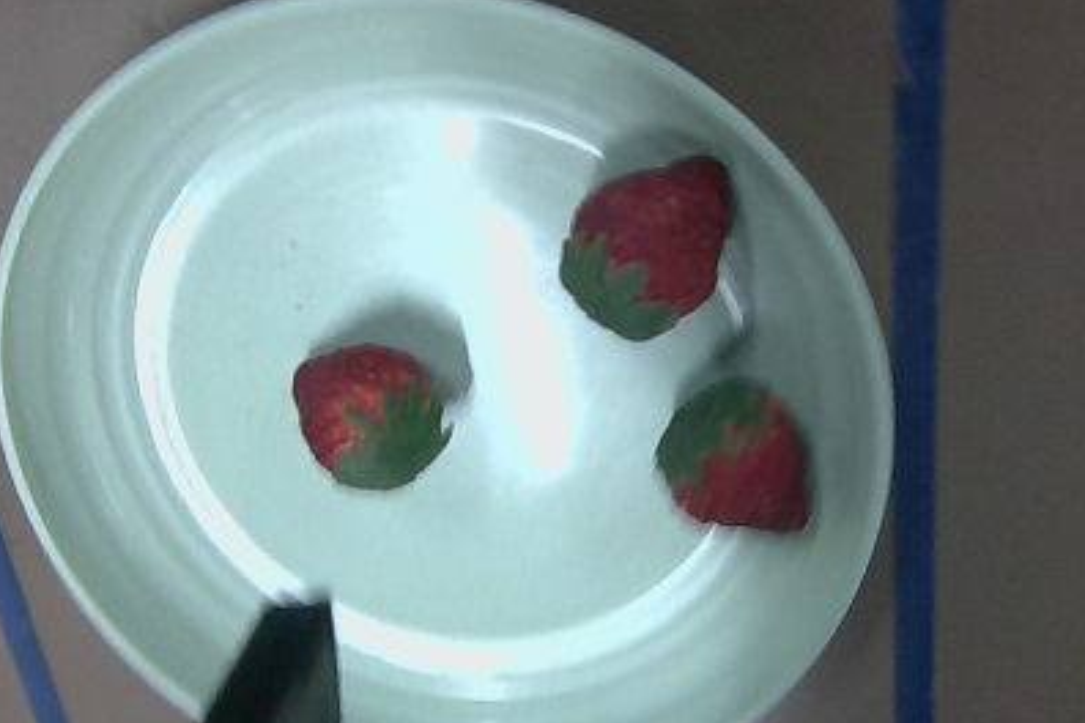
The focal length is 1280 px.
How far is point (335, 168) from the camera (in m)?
0.265
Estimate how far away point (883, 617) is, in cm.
30.6
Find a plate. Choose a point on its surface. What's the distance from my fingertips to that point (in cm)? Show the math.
Where the fingertips would meet: at (720, 642), depth: about 15.9 cm
Plate: at (327, 165), depth: about 26.5 cm
Forward = object depth - fingertip depth = 26.5 - 15.9 = 10.6 cm
Right of the fingertips: about -7.4 cm
Down from the fingertips: about -7.3 cm
Distance = sqrt(forward^2 + right^2 + down^2) = sqrt(10.6^2 + (-7.4)^2 + (-7.3)^2) = 14.8 cm
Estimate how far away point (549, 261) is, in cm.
26.9
